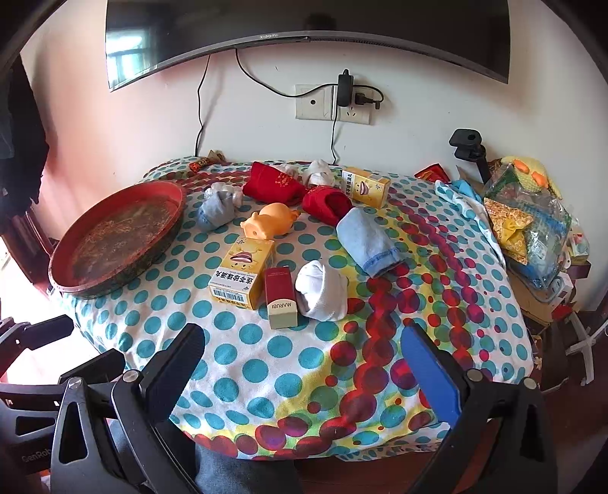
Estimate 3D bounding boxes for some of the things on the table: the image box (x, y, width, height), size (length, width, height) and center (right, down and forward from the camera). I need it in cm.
- white sock: [295, 260, 53, 61]; [4.9, 4.5, 4.6]; [1.7, 5.0, 23.0] cm
- dark red small box: [264, 267, 34, 62]; [6.0, 2.8, 2.8]; [-2.4, 5.5, 23.8] cm
- yellow medicine box: [209, 237, 65, 73]; [8.4, 5.4, 3.0]; [-6.6, 3.1, 26.4] cm

